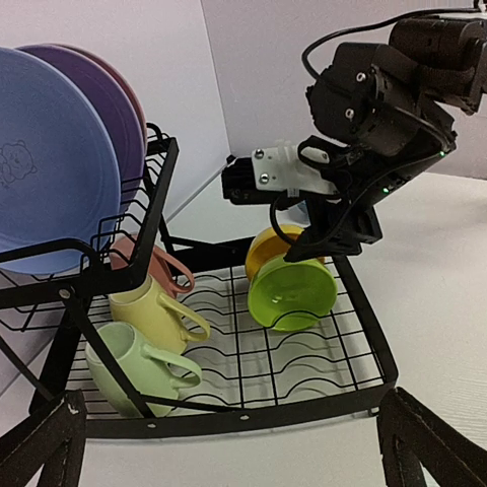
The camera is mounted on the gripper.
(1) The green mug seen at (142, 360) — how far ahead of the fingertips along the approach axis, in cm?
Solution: Around 17.2 centimetres.
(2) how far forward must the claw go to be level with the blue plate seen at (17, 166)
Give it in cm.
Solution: Around 17.7 centimetres.
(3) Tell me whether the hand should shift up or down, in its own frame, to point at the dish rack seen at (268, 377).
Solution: Down.
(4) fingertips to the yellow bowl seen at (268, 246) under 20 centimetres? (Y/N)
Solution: N.
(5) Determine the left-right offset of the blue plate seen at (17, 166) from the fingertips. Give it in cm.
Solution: 17.3 centimetres left.
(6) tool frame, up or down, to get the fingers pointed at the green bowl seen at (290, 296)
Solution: Down.
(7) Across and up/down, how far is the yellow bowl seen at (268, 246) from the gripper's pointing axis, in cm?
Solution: 4.7 centimetres right / 11.6 centimetres down.
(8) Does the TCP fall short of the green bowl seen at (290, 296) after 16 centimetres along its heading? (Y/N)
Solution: Y.
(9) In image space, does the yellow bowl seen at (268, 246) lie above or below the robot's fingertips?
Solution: Above.
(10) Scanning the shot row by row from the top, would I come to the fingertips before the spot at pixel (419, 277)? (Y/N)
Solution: N.
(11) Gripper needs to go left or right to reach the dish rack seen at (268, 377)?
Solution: Right.
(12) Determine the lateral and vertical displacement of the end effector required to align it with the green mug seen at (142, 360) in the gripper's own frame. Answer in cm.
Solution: 8.8 centimetres left / 15.5 centimetres down.
